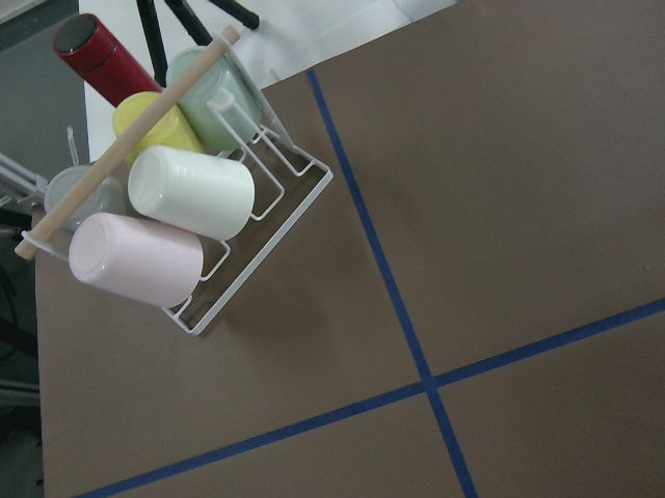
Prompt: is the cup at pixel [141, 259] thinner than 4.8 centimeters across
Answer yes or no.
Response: no

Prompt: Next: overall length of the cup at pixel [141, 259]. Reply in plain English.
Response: Around 10.1 centimeters long.

